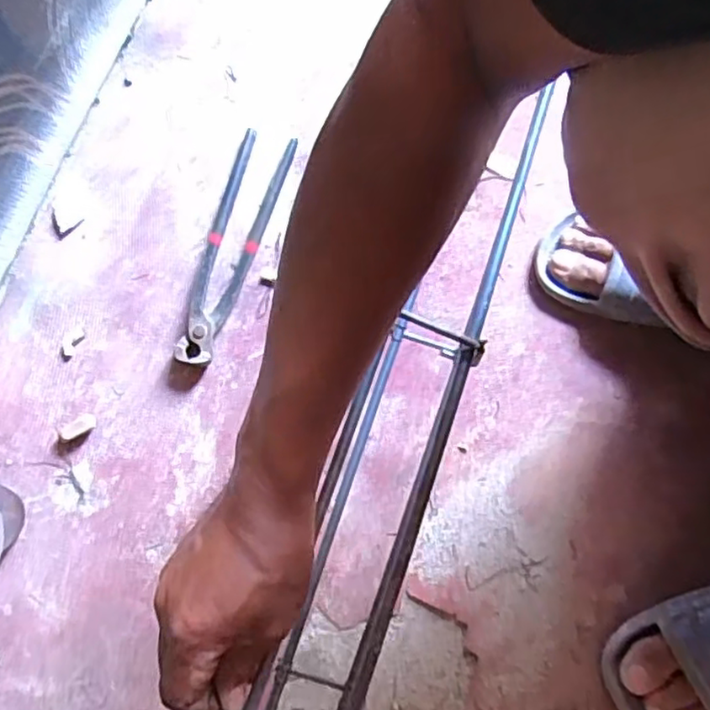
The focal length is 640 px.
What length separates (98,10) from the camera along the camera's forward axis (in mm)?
552

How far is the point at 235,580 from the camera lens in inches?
12.61

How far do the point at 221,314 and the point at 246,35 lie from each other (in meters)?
0.284

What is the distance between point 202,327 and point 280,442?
0.800ft

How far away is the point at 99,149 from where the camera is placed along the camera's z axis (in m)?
0.574

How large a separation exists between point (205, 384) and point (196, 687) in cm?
27.7

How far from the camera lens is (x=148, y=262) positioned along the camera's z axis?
56.6 centimetres

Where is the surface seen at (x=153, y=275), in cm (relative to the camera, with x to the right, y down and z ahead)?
(-18.7, -7.5, 56.6)

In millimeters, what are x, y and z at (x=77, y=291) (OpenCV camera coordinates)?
(-254, -59, 558)

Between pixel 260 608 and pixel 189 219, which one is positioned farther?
pixel 189 219

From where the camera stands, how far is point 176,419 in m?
0.560

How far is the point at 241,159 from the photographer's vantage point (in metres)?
0.558

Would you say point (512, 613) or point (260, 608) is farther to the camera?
point (512, 613)

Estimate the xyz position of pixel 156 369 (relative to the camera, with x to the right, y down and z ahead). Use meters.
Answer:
(-0.180, 0.011, 0.562)

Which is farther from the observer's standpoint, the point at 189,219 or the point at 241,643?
the point at 189,219

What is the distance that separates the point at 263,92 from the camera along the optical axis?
591mm

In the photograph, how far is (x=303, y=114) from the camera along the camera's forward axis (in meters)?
0.592

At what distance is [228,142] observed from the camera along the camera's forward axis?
58.1 centimetres

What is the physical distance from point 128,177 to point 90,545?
0.331m

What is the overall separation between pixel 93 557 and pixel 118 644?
2.86 inches

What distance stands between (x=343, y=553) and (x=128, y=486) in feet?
0.635
